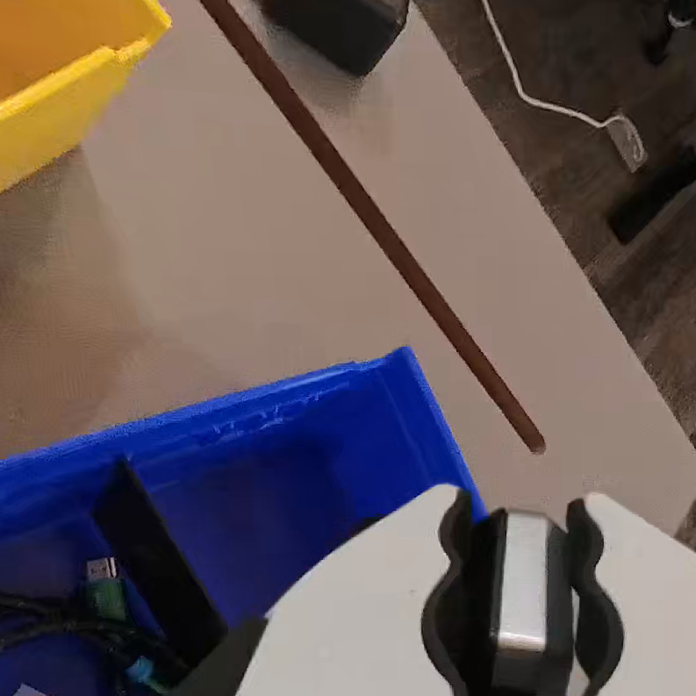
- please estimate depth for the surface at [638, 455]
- Roughly 23.4 inches.
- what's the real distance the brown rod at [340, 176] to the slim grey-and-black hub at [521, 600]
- Roughly 18.1 inches.
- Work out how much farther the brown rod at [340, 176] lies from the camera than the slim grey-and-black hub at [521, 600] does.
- Roughly 17.2 inches.
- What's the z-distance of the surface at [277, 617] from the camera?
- Roughly 3.7 inches.
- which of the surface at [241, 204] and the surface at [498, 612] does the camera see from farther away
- The surface at [241, 204].
